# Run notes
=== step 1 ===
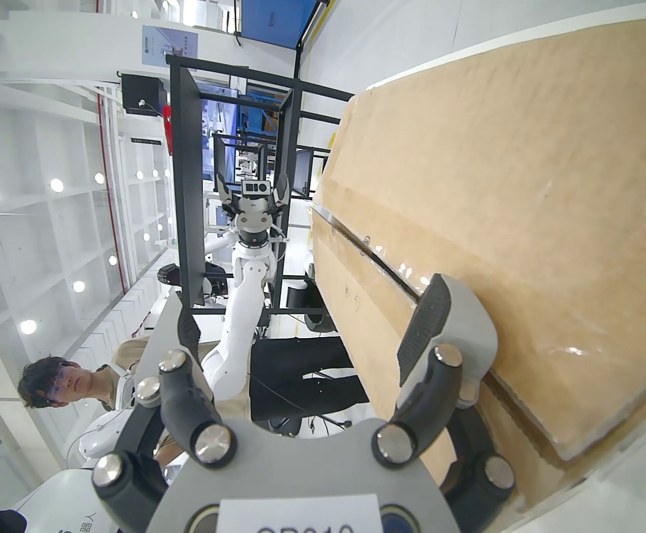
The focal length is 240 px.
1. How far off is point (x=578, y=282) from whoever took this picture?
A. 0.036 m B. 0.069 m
B. 0.069 m
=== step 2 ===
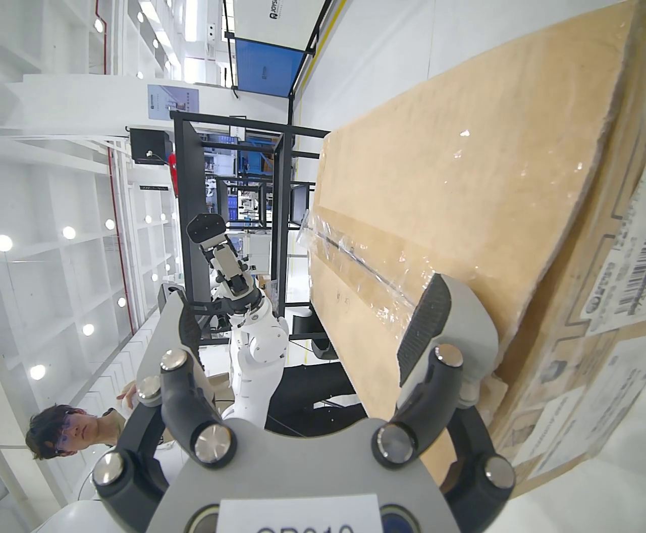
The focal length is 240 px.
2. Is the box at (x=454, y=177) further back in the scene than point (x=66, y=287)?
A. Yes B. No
B. No
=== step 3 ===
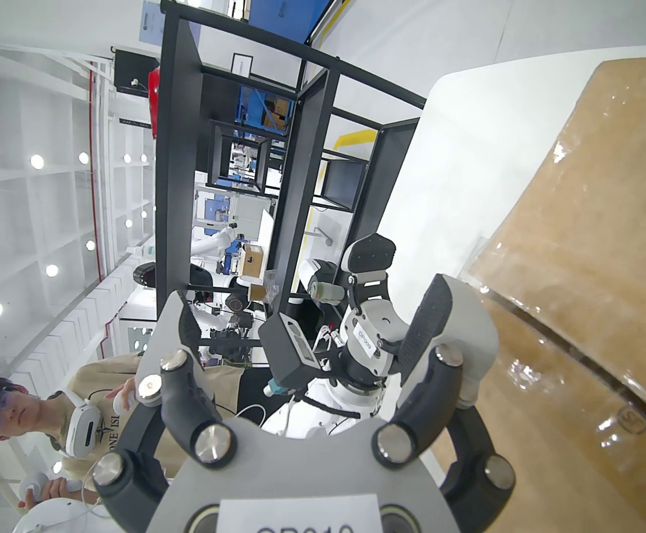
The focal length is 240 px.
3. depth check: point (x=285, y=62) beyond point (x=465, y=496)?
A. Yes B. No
A. Yes
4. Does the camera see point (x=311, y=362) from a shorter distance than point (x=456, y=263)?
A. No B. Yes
B. Yes
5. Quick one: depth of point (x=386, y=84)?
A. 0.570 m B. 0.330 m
A. 0.570 m
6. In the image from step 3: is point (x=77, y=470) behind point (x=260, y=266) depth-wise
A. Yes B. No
B. No
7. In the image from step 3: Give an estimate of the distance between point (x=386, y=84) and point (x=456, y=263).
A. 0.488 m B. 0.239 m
A. 0.488 m
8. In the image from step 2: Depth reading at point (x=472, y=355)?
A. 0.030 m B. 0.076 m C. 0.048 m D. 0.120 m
B. 0.076 m
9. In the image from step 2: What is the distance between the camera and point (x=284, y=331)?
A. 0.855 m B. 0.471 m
B. 0.471 m
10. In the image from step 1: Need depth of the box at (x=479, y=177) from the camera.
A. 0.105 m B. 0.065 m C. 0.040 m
A. 0.105 m
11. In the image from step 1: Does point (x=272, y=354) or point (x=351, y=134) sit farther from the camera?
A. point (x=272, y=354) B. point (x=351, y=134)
A. point (x=272, y=354)
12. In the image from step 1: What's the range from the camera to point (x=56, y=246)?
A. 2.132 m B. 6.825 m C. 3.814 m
C. 3.814 m
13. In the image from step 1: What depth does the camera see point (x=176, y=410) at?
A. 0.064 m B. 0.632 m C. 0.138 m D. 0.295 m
A. 0.064 m
